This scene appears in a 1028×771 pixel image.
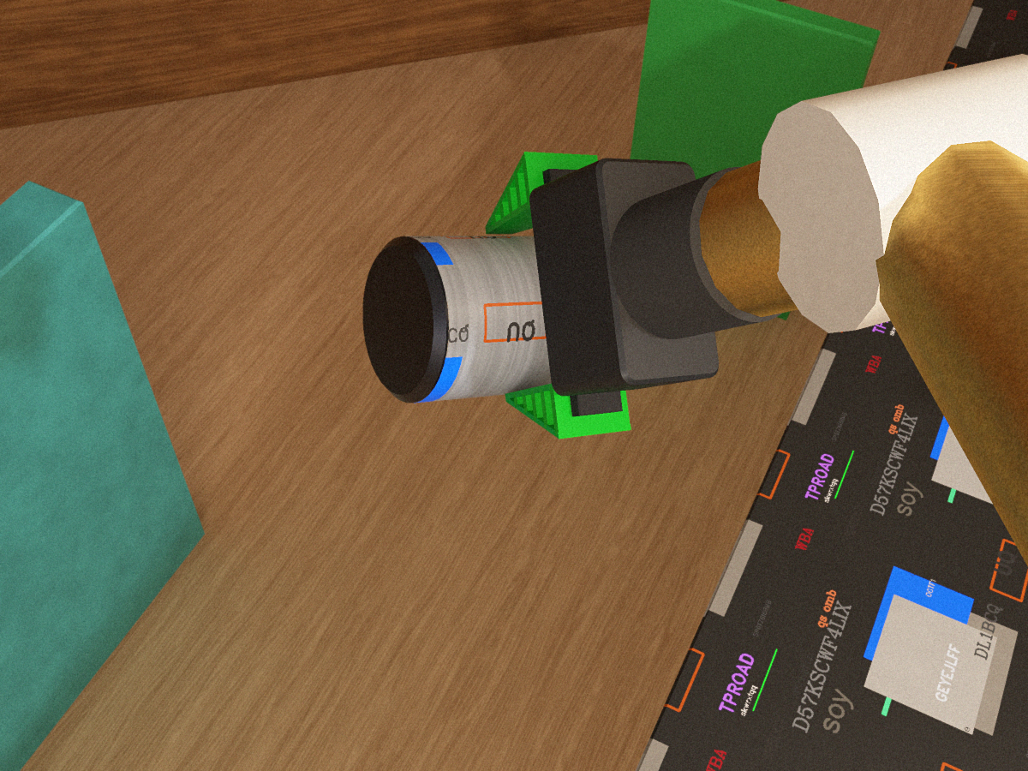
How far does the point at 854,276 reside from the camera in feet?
1.047

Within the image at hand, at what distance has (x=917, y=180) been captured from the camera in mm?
301

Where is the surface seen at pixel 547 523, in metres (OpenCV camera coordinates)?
(0.055, 0.227, 1.872)

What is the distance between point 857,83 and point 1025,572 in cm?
113.9

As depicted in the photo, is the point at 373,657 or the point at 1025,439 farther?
the point at 373,657

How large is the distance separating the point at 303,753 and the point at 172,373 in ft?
2.479

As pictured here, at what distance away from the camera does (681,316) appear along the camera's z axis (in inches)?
16.04

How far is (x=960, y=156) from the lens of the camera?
11.81 inches

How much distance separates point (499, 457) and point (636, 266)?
1.552m

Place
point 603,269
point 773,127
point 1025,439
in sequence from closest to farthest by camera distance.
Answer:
point 1025,439 → point 773,127 → point 603,269

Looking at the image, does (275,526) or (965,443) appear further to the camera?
(275,526)

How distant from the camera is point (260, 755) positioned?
5.329 feet

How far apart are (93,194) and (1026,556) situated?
2.350 meters

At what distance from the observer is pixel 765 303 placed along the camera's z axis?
0.380m

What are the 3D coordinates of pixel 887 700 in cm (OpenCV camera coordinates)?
(23.3, 19.7, 71.3)

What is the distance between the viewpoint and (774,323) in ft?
7.071

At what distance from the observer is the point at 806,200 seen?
0.334 m

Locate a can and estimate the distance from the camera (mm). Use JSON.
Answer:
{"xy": [456, 317], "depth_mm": 480}
